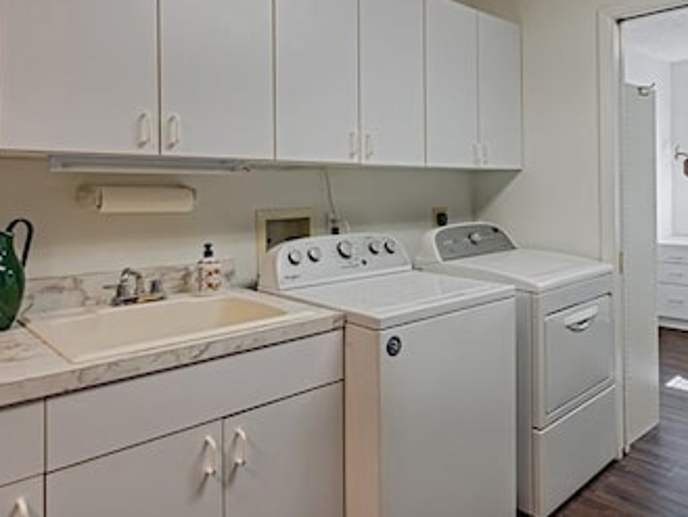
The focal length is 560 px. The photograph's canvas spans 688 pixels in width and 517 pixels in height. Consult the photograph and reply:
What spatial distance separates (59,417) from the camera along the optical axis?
4.25 feet

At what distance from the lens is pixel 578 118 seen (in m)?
2.65

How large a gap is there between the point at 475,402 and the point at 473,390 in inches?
1.8

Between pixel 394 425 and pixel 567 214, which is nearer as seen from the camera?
pixel 394 425

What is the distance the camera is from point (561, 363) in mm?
2244

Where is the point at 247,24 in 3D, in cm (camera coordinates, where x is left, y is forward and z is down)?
(30, 178, -76)

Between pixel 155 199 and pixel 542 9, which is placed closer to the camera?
pixel 155 199

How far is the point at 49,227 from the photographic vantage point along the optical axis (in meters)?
1.83

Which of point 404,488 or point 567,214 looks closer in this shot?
point 404,488

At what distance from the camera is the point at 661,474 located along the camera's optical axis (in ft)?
8.23

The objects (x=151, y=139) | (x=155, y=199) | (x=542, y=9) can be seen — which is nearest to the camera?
(x=151, y=139)

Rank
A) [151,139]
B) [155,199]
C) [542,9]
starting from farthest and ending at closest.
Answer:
[542,9], [155,199], [151,139]

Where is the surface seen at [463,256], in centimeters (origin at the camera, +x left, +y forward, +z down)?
(-58, 263, -2)

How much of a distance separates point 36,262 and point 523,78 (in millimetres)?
2366

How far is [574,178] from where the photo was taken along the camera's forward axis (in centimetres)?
271

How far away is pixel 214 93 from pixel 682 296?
14.6 ft

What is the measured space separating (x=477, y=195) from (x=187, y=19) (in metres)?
2.02

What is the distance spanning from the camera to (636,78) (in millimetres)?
4708

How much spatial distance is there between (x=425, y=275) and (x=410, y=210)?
23.6 inches

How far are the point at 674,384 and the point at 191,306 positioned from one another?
3.10 m

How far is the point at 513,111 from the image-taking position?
2.83 m

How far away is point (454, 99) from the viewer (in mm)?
2495

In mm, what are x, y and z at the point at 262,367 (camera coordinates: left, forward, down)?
(208, 1586, 283)
